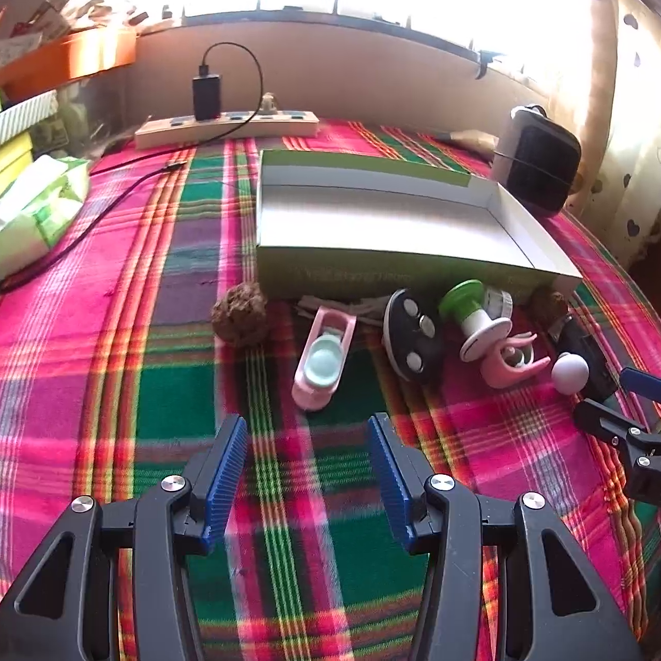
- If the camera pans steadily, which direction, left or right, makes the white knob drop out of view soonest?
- left
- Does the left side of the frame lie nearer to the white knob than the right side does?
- no
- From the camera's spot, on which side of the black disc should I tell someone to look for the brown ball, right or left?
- left
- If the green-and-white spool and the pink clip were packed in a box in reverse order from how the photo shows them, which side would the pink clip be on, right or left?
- right
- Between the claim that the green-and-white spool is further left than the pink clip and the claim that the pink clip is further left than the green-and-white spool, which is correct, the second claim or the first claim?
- the second claim
